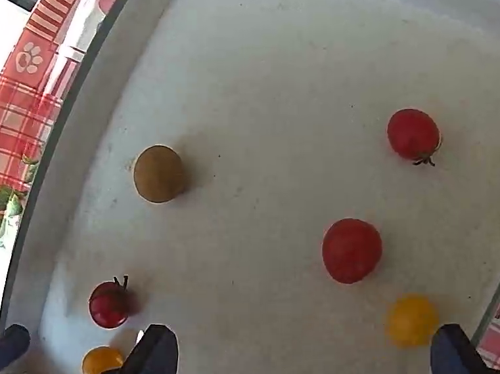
If a laser pointer's dot moved from the yellow fruit at (412,321) to the yellow tomato at (99,359) on a screen displaying this picture, would it travel right or left?
=> left
If someone said the yellow fruit at (412,321) is to the right of the yellow tomato at (99,359) in this photo, would they be right?
=> yes
If you cut the photo in half but wanted to keep the red tomato at (351,250), which half would you keep, left or right?
=> right
